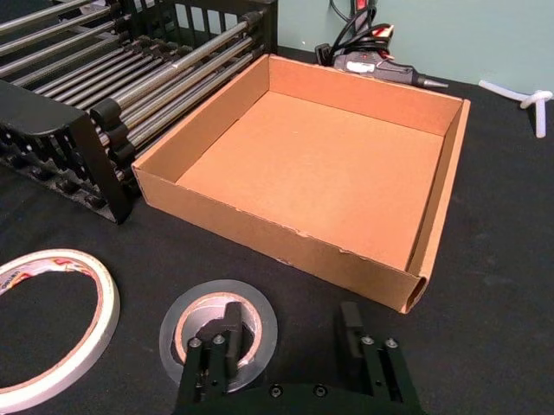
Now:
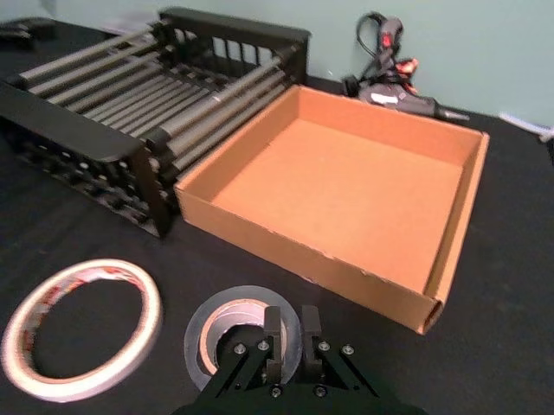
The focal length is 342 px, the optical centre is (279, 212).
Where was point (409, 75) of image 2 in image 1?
[386, 41]
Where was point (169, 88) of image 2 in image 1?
[127, 62]
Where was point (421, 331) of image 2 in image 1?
[404, 311]
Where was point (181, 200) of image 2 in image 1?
[139, 180]
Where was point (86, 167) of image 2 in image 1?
[31, 148]
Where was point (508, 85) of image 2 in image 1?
[488, 50]
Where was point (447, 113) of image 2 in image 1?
[425, 81]
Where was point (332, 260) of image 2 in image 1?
[307, 239]
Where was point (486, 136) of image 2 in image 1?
[466, 102]
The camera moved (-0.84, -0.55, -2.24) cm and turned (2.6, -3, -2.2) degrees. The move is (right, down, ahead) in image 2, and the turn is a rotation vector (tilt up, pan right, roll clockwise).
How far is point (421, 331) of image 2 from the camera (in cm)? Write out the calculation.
Same point in image 1: (404, 311)
Lens distortion: small
Without the rotation = (404, 311) rotated by (-2.6, 3, 2.2) degrees = (422, 336)
Shift in y = 336 - 331 = 5 px, too small to triangulate
Depth ≈ 21.5 cm
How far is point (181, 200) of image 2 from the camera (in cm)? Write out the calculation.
Same point in image 1: (139, 180)
Lens distortion: small
Without the rotation = (139, 180) rotated by (-2.6, 3, 2.2) degrees = (161, 191)
Shift in x = 161 - 181 = -20 px
Pixels from centre = 161 - 279 = -118 px
Depth = (focal length × move right - pixels from centre × move ahead) / shift = (342 × (-0.84) - (-118) × (-2.24)) / (-20) = (-287.28 - 264.32) / (-20) = -551.6 / (-20) = 27.6 cm
